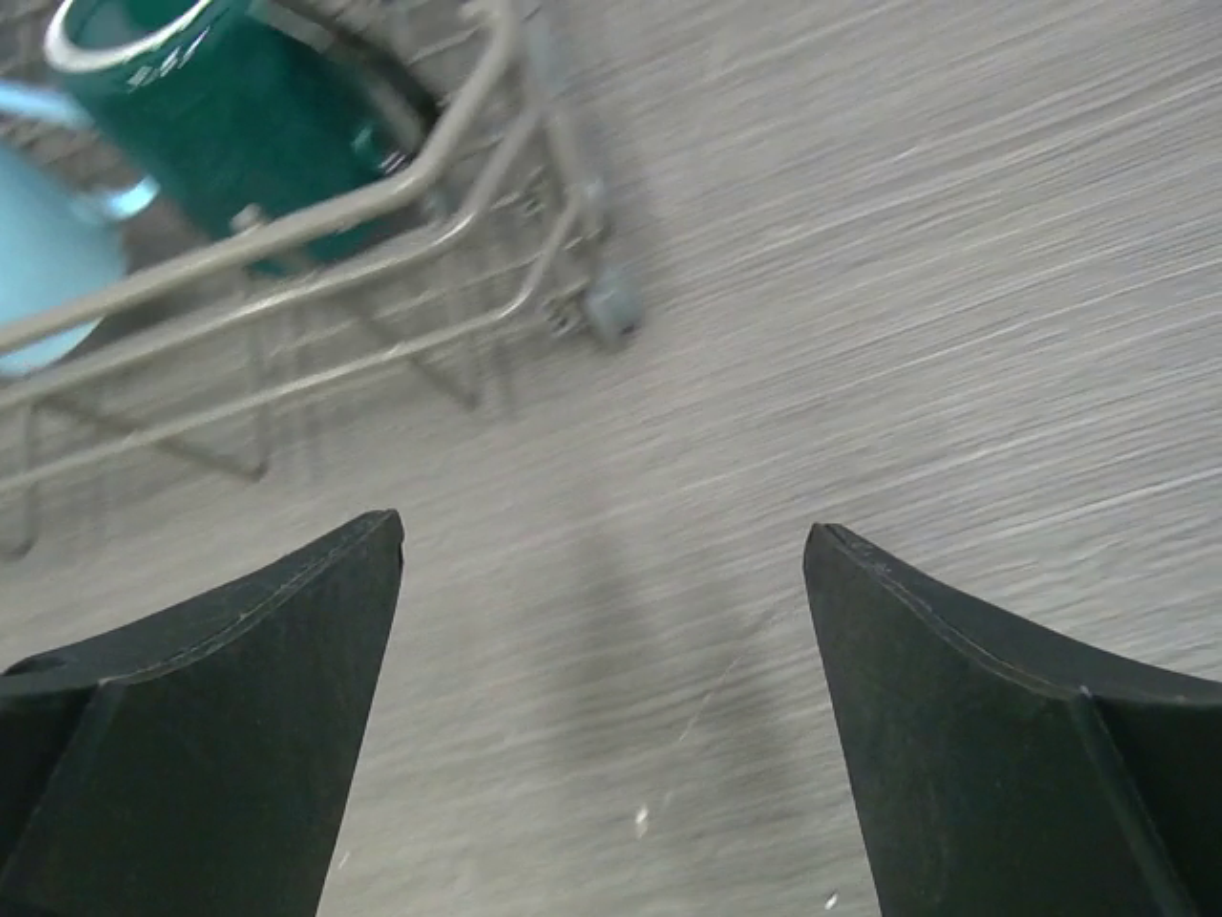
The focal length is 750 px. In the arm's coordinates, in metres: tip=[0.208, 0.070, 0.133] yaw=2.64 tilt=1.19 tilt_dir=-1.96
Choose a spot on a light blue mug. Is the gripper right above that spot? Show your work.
Light blue mug: pixel (62, 247)
Where the gripper would land: (690, 608)
Offset right in the picture ≈ -0.230 m
Offset up in the picture ≈ 0.133 m
Picture right, in the arm's axes = (cos(yaw), sin(yaw)) = (cos(2.64), sin(2.64)) = (-0.877, 0.481)
Picture up, in the arm's axes = (-sin(yaw), cos(yaw)) = (-0.481, -0.877)
Move = offset right × picture right + offset up × picture up = -0.230 × (-0.877, 0.481) + 0.133 × (-0.481, -0.877) = (0.138, -0.227) m
New position = tip + move = (0.208, 0.070) + (0.138, -0.227) = (0.346, -0.157) m
Distance to move = √(0.138² + (-0.227)²) = 0.266 m
Lined up (within 0.02 m)? 0.266 ≥ 0.02, so no
